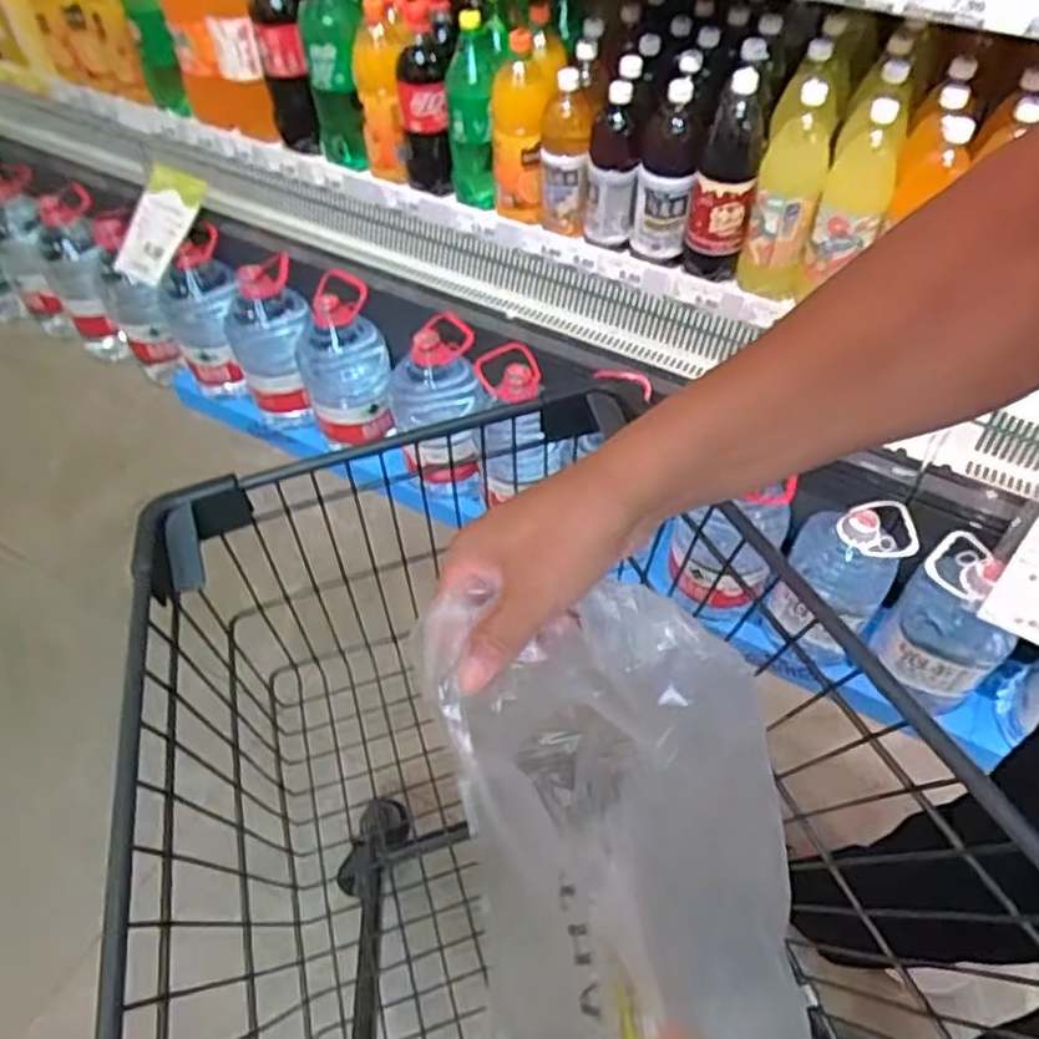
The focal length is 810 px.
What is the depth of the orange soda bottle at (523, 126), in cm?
128.2
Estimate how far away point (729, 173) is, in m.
1.112
